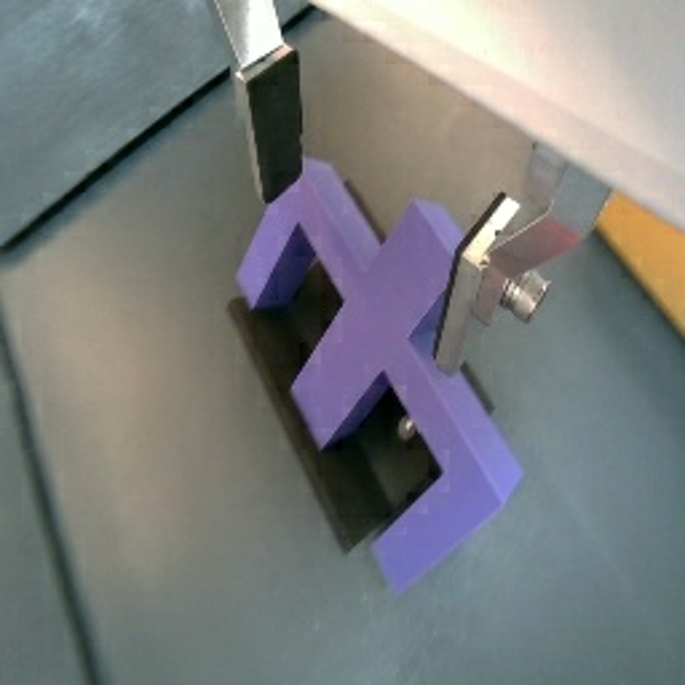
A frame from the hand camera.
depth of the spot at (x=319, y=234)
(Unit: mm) I'd say 204 millimeters.
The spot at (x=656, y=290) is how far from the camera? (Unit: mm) 237 millimeters from the camera.
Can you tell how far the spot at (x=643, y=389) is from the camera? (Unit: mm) Around 234 millimeters.
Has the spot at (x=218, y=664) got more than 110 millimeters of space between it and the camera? yes
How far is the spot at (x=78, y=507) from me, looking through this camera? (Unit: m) The camera is 0.25 meters from the spot at (x=78, y=507).
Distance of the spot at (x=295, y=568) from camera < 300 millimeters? yes
